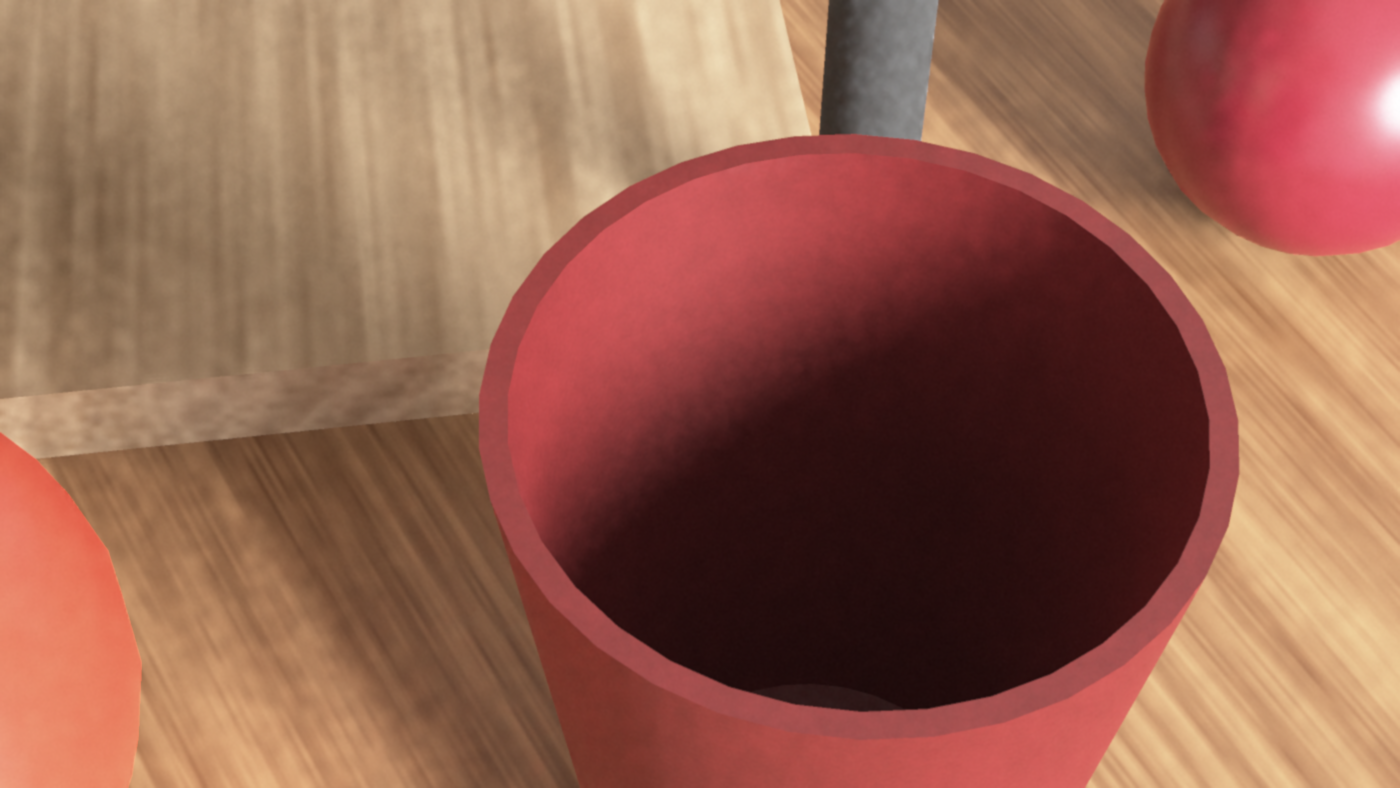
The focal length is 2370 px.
From the lens, the cup at column 852, row 471 is about 30.5cm away.
From the lens, the point at column 1173, row 304 is about 25.5cm away.
From the lens, the point at column 122, row 730 is about 29.0cm away.
From the lens, the point at column 593, row 497 is about 28.2cm away.
